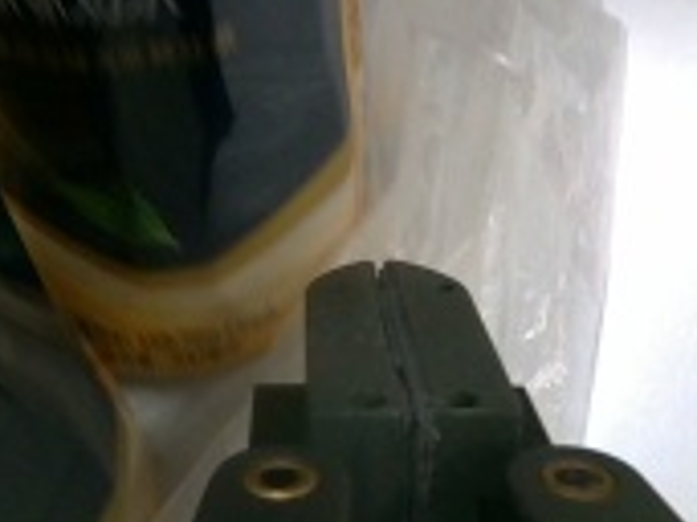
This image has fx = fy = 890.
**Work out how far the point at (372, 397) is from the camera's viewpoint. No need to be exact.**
roughly 8cm

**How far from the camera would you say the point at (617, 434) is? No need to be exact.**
roughly 13cm

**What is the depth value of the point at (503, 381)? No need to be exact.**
roughly 8cm

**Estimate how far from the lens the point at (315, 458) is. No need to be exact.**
roughly 7cm

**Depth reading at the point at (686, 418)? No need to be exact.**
roughly 13cm

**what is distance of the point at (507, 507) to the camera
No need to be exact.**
roughly 7cm

